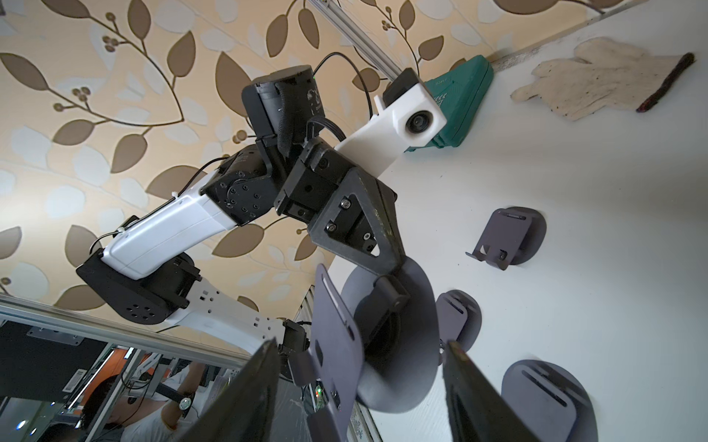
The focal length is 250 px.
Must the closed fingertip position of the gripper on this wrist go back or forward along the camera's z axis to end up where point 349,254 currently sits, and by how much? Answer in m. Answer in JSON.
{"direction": "forward", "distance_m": 0.097}

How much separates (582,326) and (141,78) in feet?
3.173

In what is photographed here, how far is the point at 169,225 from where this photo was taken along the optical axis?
0.966 ft

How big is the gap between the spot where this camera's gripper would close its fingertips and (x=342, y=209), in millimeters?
120

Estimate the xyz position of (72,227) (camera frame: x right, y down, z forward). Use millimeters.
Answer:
(-732, 26, 632)

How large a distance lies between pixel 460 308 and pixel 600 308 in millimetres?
148

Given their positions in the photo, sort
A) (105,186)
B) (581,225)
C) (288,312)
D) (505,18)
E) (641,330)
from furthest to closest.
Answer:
(288,312) → (105,186) → (505,18) → (581,225) → (641,330)

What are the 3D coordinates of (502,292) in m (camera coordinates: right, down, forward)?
(0.190, 0.095, 0.330)

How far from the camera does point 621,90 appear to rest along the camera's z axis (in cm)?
31.3

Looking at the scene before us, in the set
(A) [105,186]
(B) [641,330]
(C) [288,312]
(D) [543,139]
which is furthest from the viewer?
(C) [288,312]

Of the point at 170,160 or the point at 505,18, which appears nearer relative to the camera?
the point at 505,18

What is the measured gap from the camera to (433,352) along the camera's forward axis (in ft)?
0.433

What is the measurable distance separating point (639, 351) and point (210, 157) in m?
0.878

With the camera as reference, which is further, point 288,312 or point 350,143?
point 288,312

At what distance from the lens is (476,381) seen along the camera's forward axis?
0.074 metres

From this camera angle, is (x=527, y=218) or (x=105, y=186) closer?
(x=527, y=218)

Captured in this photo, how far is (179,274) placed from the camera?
0.404m

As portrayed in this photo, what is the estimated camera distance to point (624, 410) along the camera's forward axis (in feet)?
0.683

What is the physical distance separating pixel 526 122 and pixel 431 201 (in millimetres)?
209

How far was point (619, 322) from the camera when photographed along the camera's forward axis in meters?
0.231

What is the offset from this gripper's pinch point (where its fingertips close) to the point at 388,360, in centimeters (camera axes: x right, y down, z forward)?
(1.6, 2.8, 5.0)

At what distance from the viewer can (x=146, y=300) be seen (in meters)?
0.351

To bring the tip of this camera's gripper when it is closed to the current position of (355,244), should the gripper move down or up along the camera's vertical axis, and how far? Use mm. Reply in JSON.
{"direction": "up", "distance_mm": 29}

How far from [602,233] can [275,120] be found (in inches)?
14.43

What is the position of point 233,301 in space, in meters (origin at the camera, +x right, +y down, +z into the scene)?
(-0.240, 0.151, 0.471)

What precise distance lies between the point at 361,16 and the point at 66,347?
1.201m

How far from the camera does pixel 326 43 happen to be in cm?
77.0
